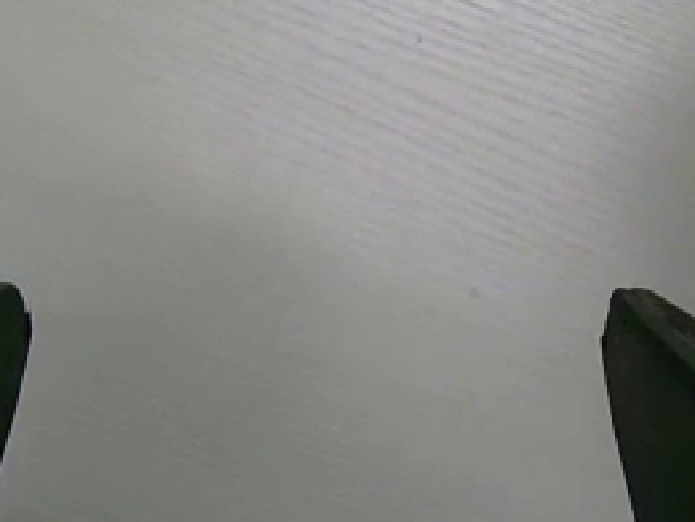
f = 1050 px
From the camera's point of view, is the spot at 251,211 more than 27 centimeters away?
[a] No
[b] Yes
b
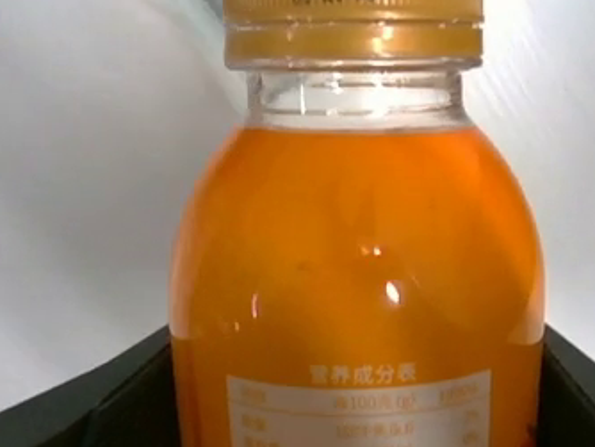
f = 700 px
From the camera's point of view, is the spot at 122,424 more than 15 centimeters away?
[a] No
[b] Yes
a
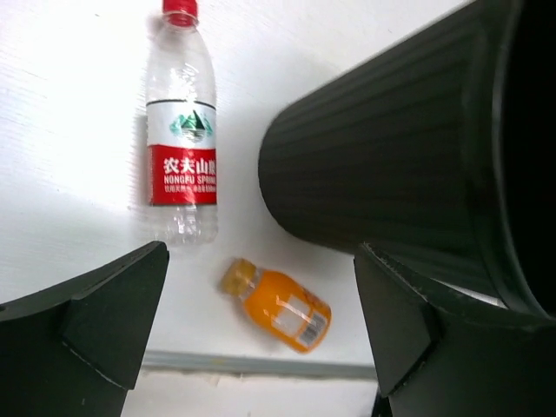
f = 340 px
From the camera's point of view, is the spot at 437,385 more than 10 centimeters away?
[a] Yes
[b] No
b
